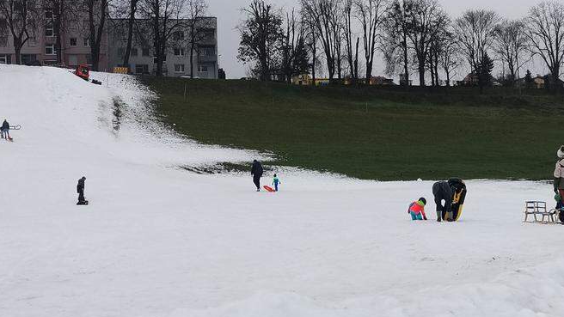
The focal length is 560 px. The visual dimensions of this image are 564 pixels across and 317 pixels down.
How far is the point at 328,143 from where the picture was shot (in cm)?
4886

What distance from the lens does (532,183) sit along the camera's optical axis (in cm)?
2944

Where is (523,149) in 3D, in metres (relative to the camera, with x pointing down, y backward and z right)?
(-0.80, -47.00, 20.92)

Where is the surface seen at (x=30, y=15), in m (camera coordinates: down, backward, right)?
(-18.71, -75.09, -32.54)

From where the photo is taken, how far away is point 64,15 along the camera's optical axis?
7454cm

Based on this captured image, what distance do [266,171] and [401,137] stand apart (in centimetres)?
1987

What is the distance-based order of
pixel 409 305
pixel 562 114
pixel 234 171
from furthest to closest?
pixel 562 114, pixel 234 171, pixel 409 305

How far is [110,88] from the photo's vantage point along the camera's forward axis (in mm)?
59092

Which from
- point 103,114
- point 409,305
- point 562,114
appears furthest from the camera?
point 562,114

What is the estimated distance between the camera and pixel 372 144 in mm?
49036

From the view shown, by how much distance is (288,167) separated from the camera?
38.2 metres

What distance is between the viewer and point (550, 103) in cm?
7511

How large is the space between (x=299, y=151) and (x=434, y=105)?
118 ft

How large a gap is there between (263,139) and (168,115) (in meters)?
10.8

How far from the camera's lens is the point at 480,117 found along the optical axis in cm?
6572

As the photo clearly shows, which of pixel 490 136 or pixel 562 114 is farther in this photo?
pixel 562 114

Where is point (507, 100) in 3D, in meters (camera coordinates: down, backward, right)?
(-8.16, -75.59, 31.60)

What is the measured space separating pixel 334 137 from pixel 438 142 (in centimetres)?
983

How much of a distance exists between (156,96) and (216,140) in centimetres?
1468

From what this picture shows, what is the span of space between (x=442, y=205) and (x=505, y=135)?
136 ft

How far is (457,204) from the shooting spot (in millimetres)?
17442

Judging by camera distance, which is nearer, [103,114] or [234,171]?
[234,171]

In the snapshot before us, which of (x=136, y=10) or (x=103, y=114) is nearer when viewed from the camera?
(x=103, y=114)
